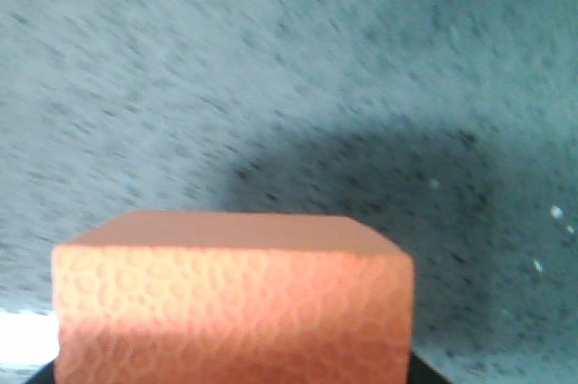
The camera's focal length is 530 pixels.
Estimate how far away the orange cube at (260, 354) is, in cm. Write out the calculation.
Physical size ≈ 5.6 cm
Opposite edges: (59, 354), (409, 354)
Size in the image = 409 − 59 = 350 px
Distance from the camera = focal length × physical size / size in the image = 530 × 5.6 / 350 = 8.5 cm
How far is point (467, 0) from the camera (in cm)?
17.5
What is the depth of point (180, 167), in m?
0.188
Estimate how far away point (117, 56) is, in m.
0.186
